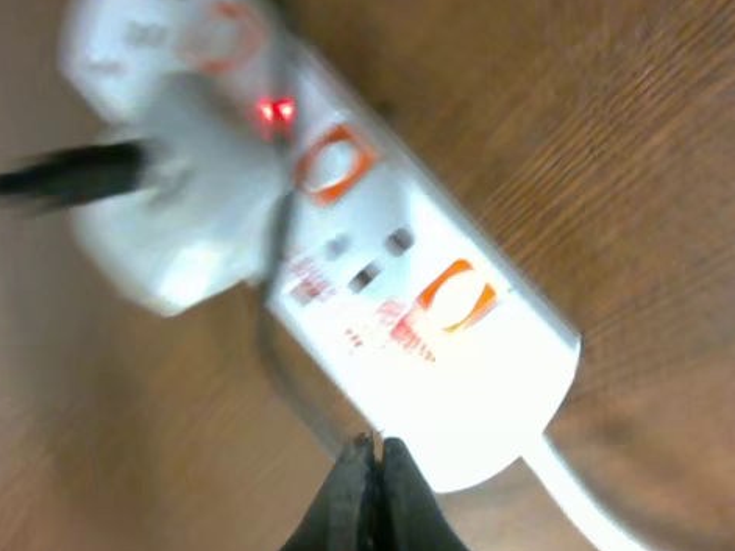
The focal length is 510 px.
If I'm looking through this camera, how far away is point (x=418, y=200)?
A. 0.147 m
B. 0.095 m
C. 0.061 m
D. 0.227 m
A
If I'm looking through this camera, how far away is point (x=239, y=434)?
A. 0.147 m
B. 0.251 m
B
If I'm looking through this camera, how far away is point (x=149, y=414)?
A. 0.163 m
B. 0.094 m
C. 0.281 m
C
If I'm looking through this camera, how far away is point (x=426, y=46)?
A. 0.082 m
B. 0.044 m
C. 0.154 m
C
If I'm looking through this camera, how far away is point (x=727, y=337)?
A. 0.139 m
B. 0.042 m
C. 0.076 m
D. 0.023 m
A
